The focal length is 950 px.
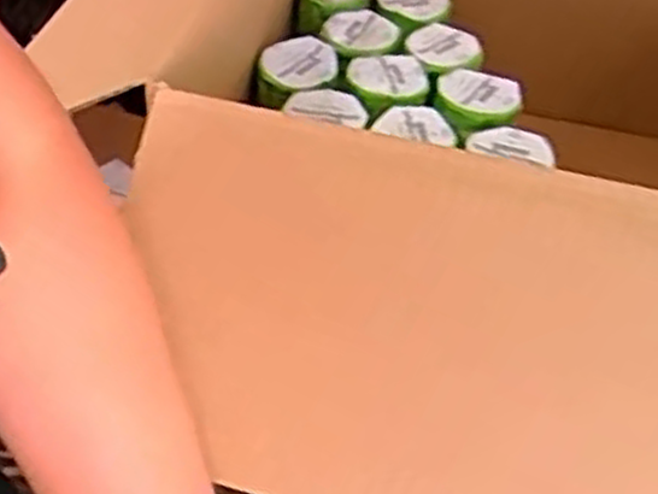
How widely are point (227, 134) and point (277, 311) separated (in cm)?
8.4

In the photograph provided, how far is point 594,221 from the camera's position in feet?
1.351

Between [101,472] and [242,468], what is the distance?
76 millimetres

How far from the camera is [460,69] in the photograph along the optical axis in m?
0.634

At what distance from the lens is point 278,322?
1.401ft

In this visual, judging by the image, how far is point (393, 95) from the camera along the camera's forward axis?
609 millimetres

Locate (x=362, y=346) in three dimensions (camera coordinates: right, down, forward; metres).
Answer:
(0.014, 0.044, 0.424)

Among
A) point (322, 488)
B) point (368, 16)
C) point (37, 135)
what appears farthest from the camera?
point (368, 16)

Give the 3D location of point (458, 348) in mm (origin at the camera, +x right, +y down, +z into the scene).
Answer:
(56, 44, 423)

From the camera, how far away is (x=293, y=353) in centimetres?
42.4

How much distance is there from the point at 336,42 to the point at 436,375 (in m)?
0.311

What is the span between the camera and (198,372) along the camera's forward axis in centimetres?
42.6

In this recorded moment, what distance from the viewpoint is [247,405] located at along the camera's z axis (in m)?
0.422

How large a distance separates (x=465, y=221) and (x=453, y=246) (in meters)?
0.012

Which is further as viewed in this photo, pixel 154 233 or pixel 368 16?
pixel 368 16

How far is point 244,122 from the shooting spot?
430 mm

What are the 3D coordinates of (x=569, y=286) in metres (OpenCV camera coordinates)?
(0.102, 0.016, 0.416)

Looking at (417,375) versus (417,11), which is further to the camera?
(417,11)

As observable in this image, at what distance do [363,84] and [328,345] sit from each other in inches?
9.47

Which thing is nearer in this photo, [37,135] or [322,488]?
[37,135]

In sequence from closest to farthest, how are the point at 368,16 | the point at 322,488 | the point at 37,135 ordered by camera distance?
the point at 37,135, the point at 322,488, the point at 368,16

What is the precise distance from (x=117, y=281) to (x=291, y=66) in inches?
11.80

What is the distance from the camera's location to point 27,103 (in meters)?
0.335
